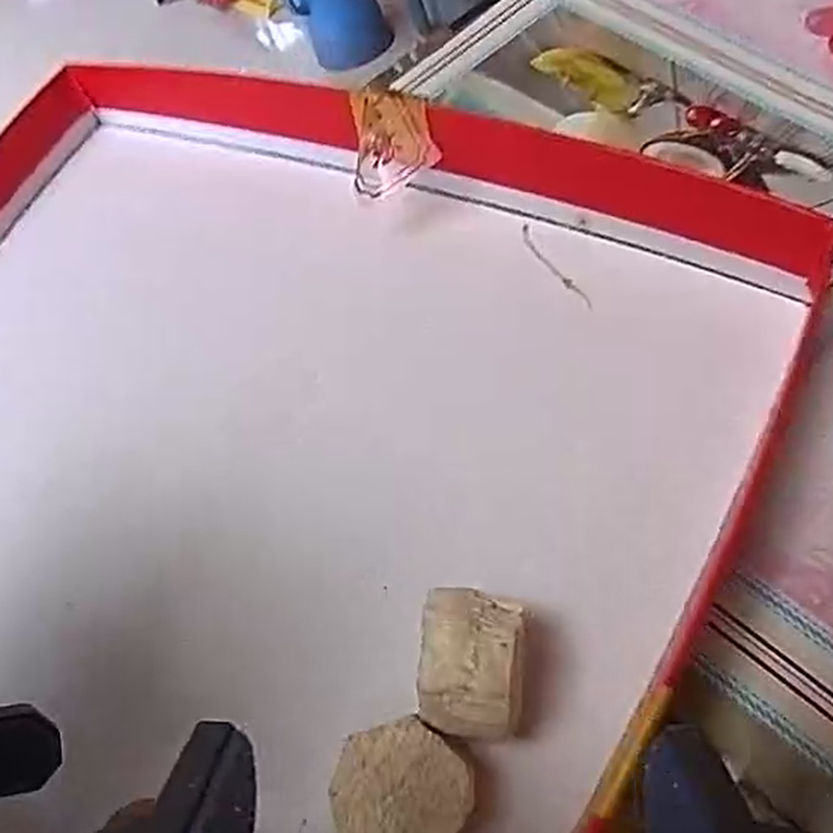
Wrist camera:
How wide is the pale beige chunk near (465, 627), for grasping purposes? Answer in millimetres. 18
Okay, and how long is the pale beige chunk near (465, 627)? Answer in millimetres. 27
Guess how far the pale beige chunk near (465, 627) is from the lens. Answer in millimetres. 163
